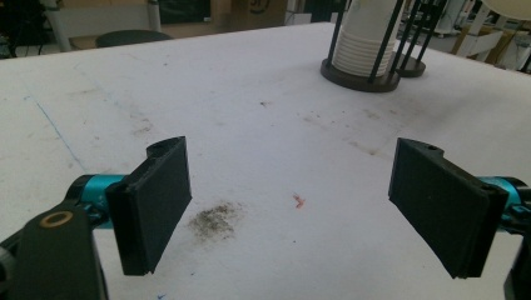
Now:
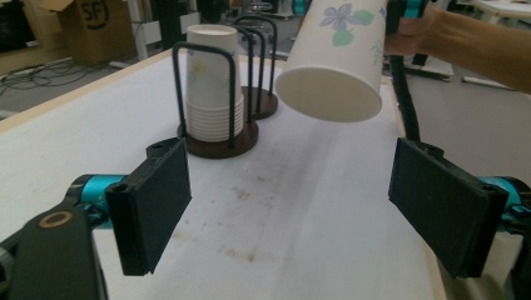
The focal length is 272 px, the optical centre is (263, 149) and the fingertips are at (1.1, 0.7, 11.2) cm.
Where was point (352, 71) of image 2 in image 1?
out of view
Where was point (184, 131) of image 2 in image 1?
[329, 63]
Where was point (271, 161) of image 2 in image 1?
[406, 105]
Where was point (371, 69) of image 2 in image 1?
out of view
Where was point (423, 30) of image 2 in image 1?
out of view
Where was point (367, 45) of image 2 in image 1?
out of view
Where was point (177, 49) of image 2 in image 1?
out of view
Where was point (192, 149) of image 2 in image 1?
[332, 76]
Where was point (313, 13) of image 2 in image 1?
out of view
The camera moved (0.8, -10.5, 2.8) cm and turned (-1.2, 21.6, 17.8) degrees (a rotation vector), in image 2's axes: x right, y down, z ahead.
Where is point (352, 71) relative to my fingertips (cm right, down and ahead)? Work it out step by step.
In image 1: out of view, so can't triangulate
Estimated depth: about 14.4 cm
Right of the camera = (x - centre x) * depth / focal length = (352 - 263) * 14.4 / 272 = 4.7 cm
Down from the camera = (y - centre y) * depth / focal length = (71 - 149) * 14.4 / 272 = -4.1 cm
Offset = (right, down, depth) - fingertips = (4.7, -4.1, 14.4) - (1.1, 0.7, 11.2) = (3.6, -4.8, 3.2) cm
Between the fingers? no
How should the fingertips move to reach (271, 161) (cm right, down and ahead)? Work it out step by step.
In image 1: (406, 105)
Lens distortion: small
Without the rotation = (406, 105) rotated by (1.2, -21.6, -17.8) degrees = (276, 81)
Disparity in y = 81 - 161 = -80 px
Pixels from centre = 81 - 149 = -68 px
Depth = (focal length * move down - pixels from centre * move ahead) / disparity = (272 * (-10.5) - (-68) * 2.8) / (-80) = (-2856 - (-190.4)) / (-80) = -2665.6 / (-80) = 33.3 cm
Right of the camera = (x - centre x) * depth / focal length = (271 - 263) * 33.3 / 272 = 1.0 cm
Down from the camera = (y - centre y) * depth / focal length = (161 - 149) * 33.3 / 272 = 1.5 cm
Offset = (right, down, depth) - fingertips = (1.0, 1.5, 33.3) - (1.1, 0.7, 11.2) = (-0.1, 0.8, 22.1) cm
Between the fingers? no
